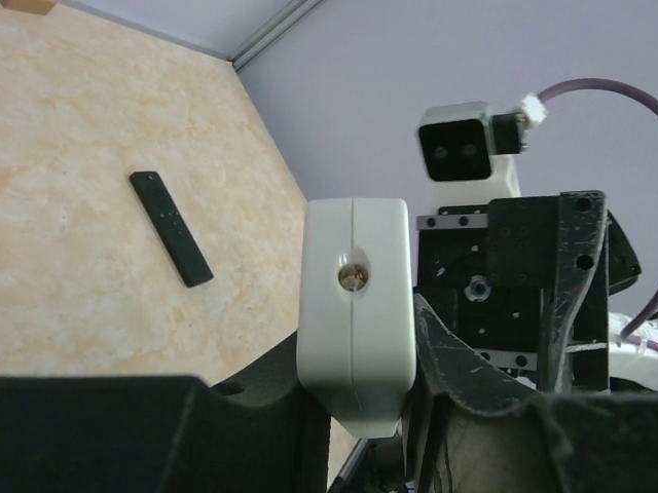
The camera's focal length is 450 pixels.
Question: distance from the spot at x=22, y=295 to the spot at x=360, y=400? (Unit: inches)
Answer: Around 15.5 in, point to point.

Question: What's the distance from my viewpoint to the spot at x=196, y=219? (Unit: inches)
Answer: That's 23.9 in.

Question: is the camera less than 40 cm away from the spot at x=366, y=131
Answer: Nope

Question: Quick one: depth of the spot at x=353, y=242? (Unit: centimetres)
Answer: It's 8.4 cm away.

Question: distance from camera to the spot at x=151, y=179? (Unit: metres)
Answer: About 0.556 m from the camera.

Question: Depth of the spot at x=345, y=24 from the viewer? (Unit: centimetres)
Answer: That's 85.9 cm.

